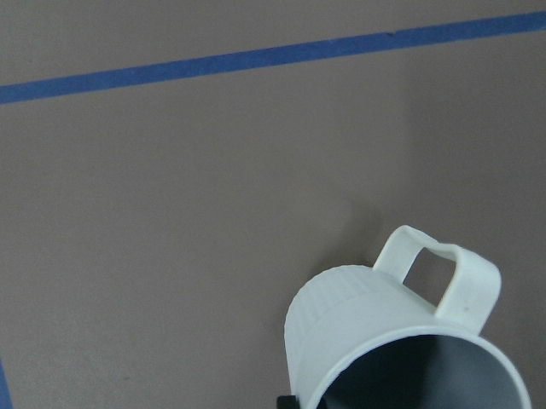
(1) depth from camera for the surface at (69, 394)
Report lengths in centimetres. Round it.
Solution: 25 centimetres, roughly.
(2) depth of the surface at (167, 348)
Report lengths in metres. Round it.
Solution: I'd estimate 0.25 metres.
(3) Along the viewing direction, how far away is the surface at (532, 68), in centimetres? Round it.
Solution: Estimated at 22 centimetres.
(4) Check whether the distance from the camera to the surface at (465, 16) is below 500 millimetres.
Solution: yep
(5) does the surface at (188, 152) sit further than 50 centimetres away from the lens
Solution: nope
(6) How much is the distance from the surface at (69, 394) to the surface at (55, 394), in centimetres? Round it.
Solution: Estimated: 1 centimetre.
